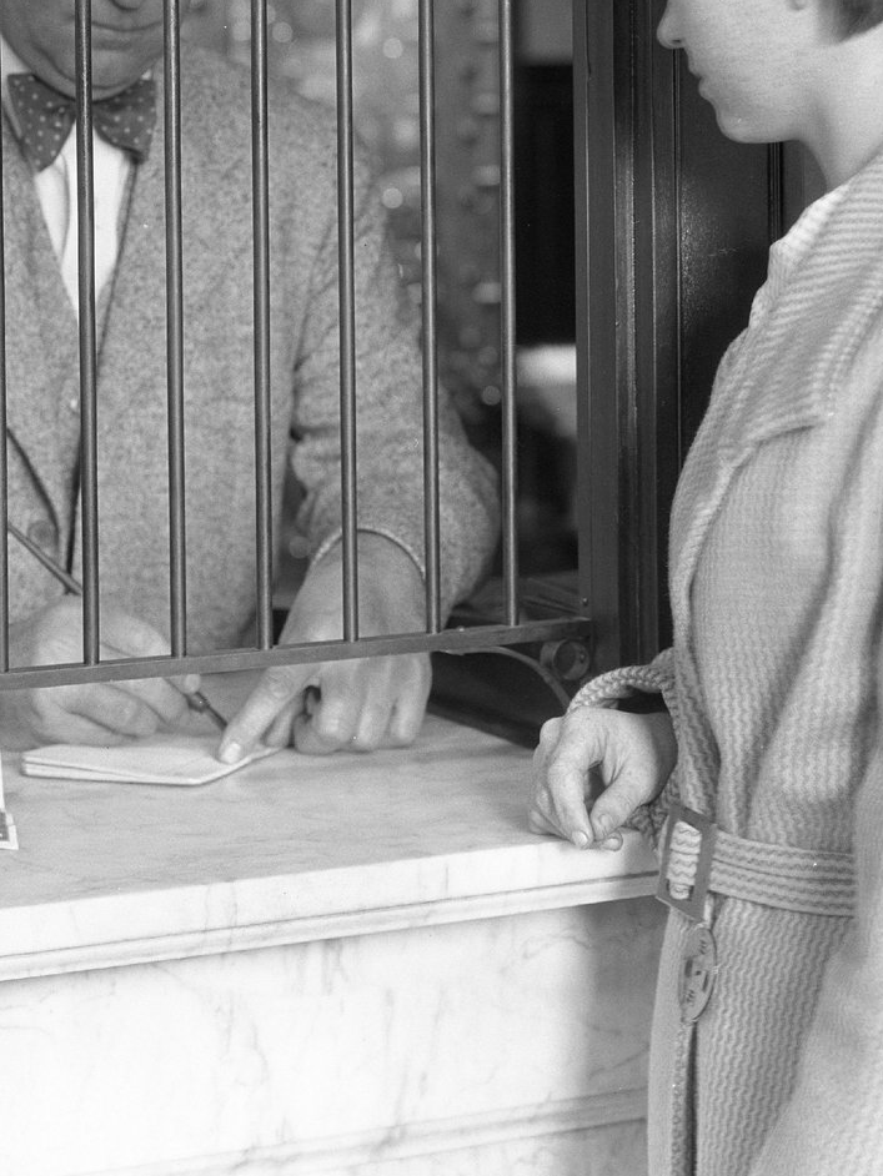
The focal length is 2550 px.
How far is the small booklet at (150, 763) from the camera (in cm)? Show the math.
Edges: (23, 754), (276, 754)
Real size ≈ 19.0 cm
Apparent size = 276 - 23 = 253 px
Distance = focal length * real size / apparent size = 2550 * 19.0 / 253 = 191.5 cm
